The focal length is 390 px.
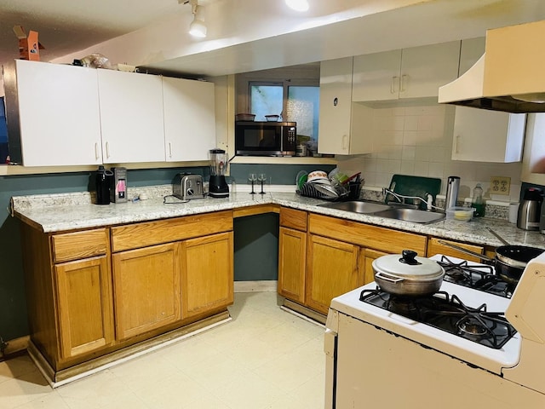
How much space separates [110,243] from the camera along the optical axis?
2.37 meters

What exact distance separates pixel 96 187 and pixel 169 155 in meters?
0.60

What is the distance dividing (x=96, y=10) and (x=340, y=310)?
2.43 meters

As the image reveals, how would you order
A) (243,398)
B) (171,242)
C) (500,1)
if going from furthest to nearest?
(171,242)
(243,398)
(500,1)

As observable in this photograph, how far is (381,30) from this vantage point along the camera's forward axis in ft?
6.52

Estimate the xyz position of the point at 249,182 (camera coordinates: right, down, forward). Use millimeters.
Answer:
(-214, -198, 3578)

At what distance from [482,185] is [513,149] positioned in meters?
0.42

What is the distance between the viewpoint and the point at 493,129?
2.36 m

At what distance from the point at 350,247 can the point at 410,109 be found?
48.8 inches

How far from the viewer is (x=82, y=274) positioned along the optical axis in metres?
2.29

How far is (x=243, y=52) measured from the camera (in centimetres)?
250

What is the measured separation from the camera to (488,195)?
2715mm

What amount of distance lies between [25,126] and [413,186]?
8.88ft

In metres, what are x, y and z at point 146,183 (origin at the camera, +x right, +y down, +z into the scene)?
(-1.01, -0.17, 3.16)

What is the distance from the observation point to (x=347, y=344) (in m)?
1.27

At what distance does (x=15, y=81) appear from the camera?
92.3 inches

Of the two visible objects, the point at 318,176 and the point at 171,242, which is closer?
the point at 171,242

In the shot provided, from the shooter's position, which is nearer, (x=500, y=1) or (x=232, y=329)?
(x=500, y=1)

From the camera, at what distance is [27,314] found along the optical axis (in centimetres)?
272

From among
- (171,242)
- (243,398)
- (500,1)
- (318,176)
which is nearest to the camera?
(500,1)

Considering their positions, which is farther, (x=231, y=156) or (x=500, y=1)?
(x=231, y=156)

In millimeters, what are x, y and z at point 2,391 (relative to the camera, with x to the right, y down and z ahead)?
(-1556, 1079, 2264)

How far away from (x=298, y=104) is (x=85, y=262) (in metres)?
2.32
